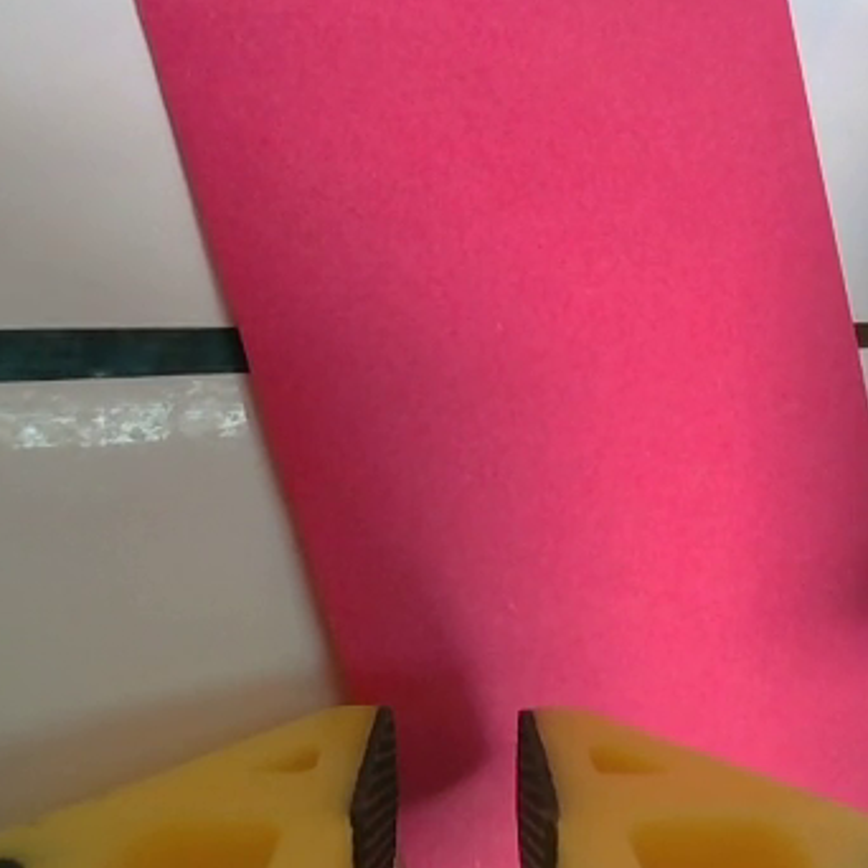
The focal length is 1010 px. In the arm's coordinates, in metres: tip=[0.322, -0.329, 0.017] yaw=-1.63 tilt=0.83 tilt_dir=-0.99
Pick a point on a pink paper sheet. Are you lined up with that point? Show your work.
Pink paper sheet: at (493, 133)
Spot straight below the gripper: (403, 729)
Gap right in the image ≈ 0.009 m
Gap up in the image ≈ 0.061 m
Image right, in the arm's axes = (cos(yaw), sin(yaw)) = (cos(-1.63), sin(-1.63)) = (-0.059, -0.998)
Image up, in the arm's axes = (-sin(yaw), cos(yaw)) = (0.998, -0.059)
Move = gap right × image right + gap up × image up = 0.009 × (-0.059, -0.998) + 0.061 × (0.998, -0.059) = (0.060, -0.013) m
New position = tip + move = (0.322, -0.329) + (0.060, -0.013) = (0.382, -0.342) m
Length of the move = √(0.060² + (-0.013)²) = 0.061 m
Lined up (within 0.02 m)? 0.061 ≥ 0.02, so no
